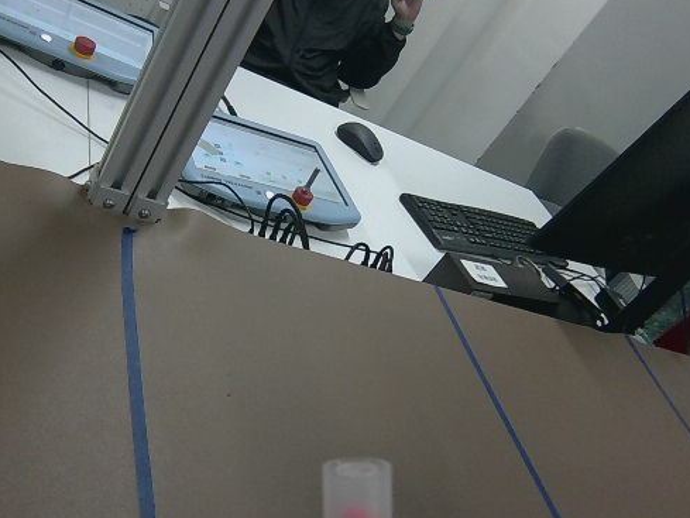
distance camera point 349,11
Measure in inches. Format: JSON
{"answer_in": 72.6}
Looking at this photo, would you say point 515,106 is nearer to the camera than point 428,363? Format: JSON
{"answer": false}
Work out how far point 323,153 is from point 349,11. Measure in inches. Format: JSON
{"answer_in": 35.3}
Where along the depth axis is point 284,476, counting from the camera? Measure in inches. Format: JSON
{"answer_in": 18.4}
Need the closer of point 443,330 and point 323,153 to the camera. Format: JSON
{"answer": "point 443,330"}
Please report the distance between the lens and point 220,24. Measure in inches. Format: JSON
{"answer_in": 19.3}
